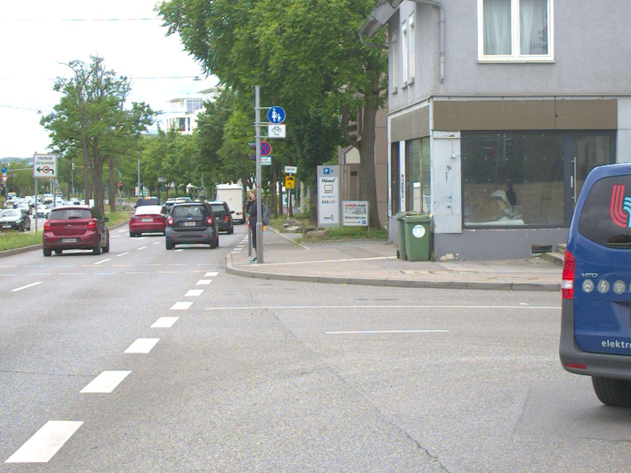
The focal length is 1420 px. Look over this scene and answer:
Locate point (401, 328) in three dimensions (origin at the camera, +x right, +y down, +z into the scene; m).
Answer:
(1.06, 1.13, 17.44)

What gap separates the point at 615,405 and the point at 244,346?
18.2 feet

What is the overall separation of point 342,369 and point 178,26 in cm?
3911

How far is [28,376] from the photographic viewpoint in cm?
1237

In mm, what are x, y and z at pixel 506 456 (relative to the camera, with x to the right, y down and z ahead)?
(1169, 1335, 8642)

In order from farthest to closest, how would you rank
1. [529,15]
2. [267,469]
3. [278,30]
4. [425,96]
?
1. [278,30]
2. [425,96]
3. [529,15]
4. [267,469]

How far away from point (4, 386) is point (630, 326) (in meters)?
5.18

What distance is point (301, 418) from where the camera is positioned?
33.0 ft

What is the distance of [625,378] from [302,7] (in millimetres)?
37879

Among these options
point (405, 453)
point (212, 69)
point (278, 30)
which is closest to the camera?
point (405, 453)

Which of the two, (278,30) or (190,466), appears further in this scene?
(278,30)

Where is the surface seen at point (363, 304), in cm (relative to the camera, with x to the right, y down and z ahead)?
(71, 101, 2118)

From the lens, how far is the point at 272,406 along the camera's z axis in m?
10.6

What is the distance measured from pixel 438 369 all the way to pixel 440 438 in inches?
161

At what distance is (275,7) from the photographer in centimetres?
4718

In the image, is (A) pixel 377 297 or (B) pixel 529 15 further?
(B) pixel 529 15

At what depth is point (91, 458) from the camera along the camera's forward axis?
839 cm

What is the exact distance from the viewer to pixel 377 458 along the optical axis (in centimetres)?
846

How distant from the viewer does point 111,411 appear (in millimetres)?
10241

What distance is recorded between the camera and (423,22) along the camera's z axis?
35361 millimetres

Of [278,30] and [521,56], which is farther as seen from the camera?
[278,30]

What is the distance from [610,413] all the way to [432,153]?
24323mm

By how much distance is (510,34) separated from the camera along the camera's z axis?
31.4m
